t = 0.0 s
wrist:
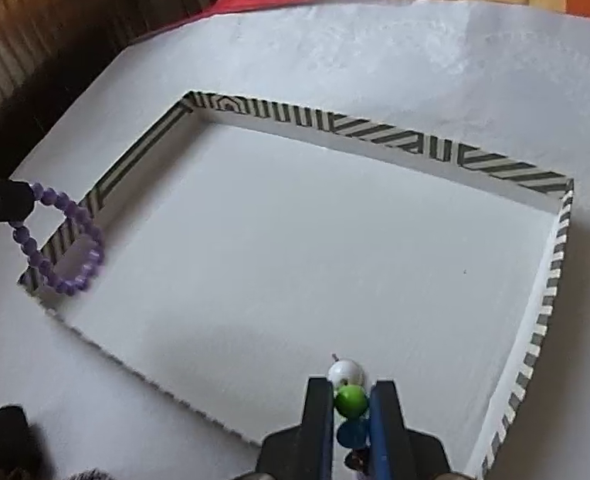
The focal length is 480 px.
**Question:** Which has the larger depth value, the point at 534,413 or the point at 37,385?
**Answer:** the point at 37,385

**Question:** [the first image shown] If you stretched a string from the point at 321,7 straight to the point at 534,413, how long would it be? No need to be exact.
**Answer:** ~15 inches

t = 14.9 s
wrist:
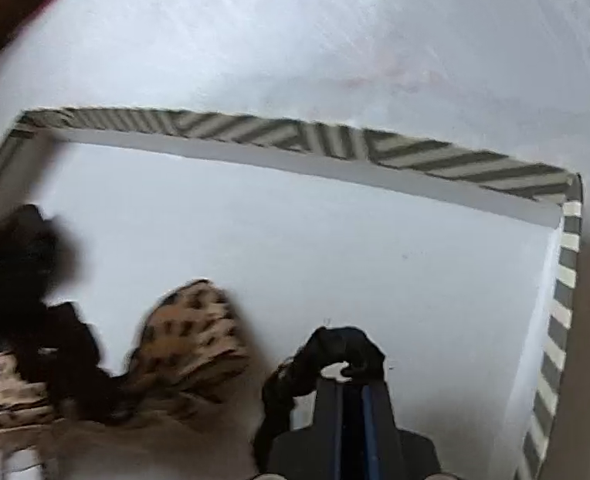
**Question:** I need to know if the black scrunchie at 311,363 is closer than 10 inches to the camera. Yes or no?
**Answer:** yes

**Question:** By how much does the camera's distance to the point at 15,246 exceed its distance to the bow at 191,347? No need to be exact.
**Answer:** ~2 inches

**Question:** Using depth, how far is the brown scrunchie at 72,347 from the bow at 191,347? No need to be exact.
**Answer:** ~2 inches

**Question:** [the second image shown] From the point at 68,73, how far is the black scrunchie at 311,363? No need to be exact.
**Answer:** ~11 inches

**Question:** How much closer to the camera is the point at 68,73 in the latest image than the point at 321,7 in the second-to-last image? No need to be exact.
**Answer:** 5 inches

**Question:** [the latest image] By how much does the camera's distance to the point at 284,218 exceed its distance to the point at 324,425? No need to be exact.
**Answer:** ~4 inches

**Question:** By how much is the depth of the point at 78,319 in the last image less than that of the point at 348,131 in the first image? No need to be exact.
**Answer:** 7 inches

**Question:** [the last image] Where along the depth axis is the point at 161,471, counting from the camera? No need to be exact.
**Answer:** ~7 inches

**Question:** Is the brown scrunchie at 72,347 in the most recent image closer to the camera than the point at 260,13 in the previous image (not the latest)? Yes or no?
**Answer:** yes

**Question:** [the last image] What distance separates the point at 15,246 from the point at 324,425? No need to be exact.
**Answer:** ~8 inches

